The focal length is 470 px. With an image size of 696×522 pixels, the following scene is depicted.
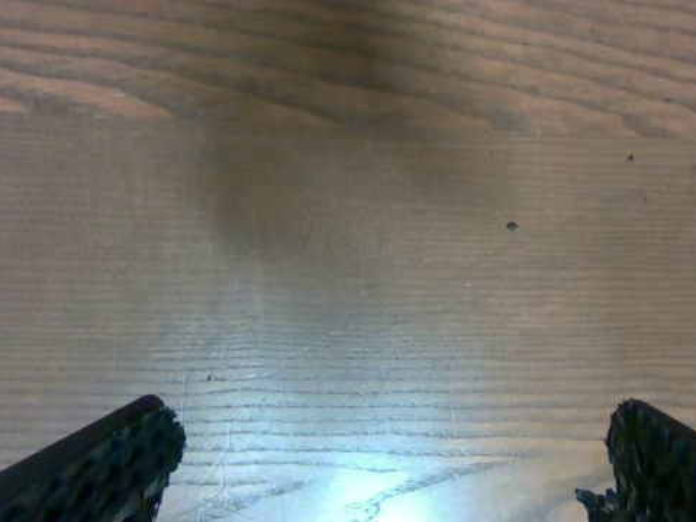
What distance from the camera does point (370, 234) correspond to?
240 millimetres

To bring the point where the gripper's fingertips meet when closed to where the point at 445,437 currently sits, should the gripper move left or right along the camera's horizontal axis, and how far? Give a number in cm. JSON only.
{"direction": "right", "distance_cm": 4.4}

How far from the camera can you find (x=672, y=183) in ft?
0.836

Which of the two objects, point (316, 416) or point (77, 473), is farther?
point (316, 416)

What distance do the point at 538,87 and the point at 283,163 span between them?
143 millimetres

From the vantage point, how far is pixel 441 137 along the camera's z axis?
24.2 centimetres

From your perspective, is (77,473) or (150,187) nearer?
(77,473)

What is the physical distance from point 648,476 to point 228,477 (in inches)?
8.04

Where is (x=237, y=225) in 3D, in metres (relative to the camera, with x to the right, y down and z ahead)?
(-0.053, -0.017, 0.234)

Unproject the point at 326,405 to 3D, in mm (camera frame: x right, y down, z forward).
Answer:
(-10, 73, 240)

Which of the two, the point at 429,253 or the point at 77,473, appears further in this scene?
the point at 429,253

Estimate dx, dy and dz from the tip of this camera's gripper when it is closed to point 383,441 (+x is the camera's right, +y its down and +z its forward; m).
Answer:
(0.010, 0.060, 0.149)

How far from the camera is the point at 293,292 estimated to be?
9.35 inches

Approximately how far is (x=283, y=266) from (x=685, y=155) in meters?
0.237

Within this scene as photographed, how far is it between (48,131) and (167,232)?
0.068 meters

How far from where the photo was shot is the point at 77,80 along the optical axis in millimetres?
227

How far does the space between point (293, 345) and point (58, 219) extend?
12.2cm

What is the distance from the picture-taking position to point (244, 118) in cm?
23.4

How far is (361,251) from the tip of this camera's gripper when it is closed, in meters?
0.150

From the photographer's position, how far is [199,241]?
23.3cm

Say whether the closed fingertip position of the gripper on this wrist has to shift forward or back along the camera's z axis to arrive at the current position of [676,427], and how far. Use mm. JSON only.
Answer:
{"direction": "back", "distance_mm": 19}

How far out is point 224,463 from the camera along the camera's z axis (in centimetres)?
23.6

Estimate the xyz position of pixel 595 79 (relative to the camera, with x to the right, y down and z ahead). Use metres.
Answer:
(0.138, -0.102, 0.249)

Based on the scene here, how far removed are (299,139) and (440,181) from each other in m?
0.074

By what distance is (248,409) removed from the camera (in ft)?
0.777
